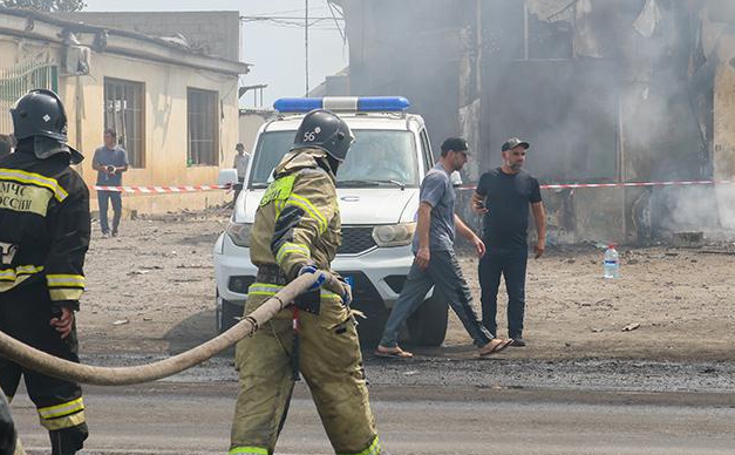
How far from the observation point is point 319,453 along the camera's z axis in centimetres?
823

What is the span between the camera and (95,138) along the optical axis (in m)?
30.1

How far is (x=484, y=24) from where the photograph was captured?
24154 millimetres

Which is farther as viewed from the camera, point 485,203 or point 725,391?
point 485,203

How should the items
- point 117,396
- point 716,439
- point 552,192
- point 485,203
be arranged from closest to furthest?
point 716,439
point 117,396
point 485,203
point 552,192

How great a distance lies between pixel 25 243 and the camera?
705cm

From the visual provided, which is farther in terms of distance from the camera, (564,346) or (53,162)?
(564,346)

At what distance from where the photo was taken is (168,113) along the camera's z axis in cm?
3469

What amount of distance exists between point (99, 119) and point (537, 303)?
53.5ft

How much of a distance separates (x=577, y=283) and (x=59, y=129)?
39.5 feet

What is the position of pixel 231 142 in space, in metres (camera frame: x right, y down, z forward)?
(-3.73, -2.33, 39.48)

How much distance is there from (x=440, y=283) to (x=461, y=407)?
2.35 meters

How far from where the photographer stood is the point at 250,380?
7.01m

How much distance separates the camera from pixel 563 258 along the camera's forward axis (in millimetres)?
21621

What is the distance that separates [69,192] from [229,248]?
18.1 ft

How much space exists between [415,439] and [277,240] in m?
2.26

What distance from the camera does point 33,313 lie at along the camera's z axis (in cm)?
706

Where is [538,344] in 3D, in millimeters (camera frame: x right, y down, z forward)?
(1584, 1082, 13489)

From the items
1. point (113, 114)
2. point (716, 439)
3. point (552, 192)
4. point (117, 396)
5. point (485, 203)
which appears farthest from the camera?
point (113, 114)

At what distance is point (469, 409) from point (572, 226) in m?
13.7

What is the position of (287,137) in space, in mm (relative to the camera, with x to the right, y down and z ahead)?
(-761, -856, 13742)

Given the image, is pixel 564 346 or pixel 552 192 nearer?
pixel 564 346

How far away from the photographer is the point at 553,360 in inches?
490
